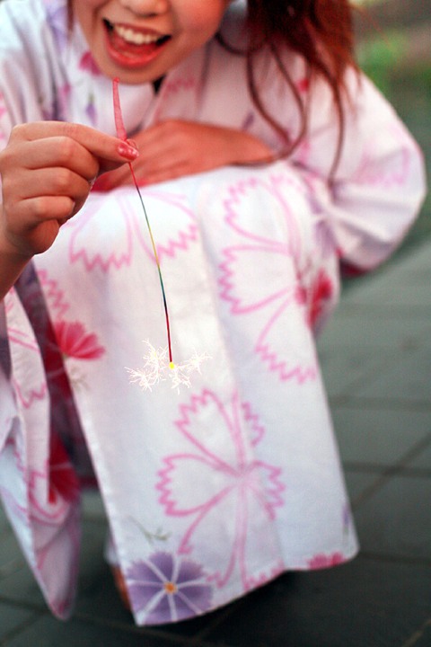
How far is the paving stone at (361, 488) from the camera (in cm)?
178.4
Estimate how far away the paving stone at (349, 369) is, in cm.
248.7
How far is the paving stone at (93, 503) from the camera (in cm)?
182.6
